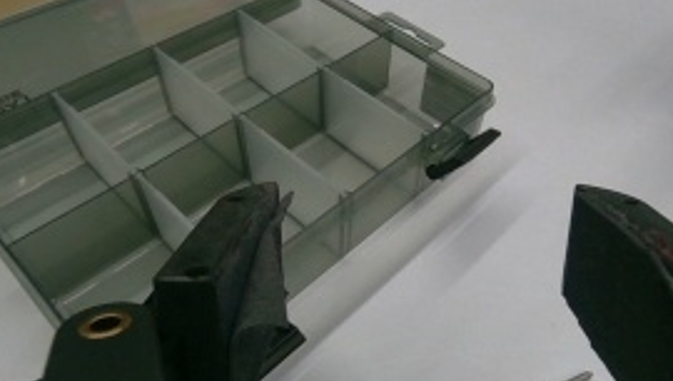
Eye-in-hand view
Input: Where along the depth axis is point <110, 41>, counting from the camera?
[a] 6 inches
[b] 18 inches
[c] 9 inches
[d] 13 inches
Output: [d] 13 inches
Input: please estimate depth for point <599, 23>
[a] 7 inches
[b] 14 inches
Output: [b] 14 inches
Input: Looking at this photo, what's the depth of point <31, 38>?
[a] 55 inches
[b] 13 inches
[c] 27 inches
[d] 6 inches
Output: [b] 13 inches
